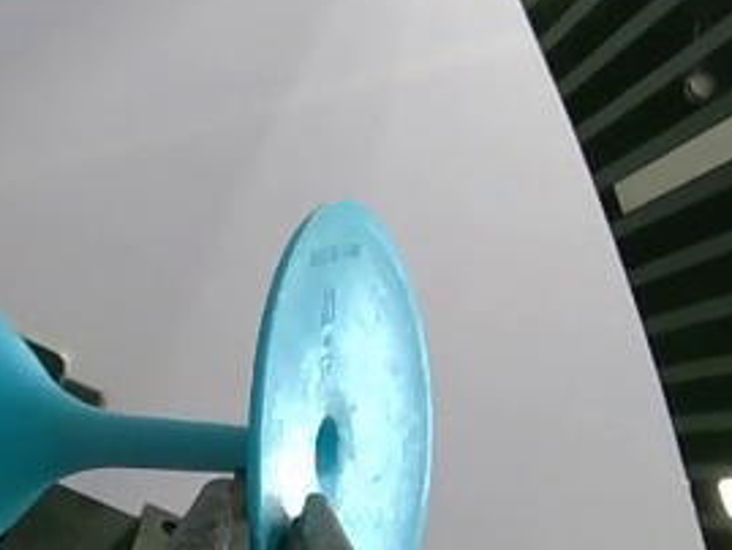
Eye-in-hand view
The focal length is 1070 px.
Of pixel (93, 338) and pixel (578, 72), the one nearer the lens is pixel (93, 338).
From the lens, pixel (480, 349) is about 91.1 cm away.
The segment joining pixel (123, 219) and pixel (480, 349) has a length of 32.0 cm.
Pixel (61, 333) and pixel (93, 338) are 2.7 cm apart.
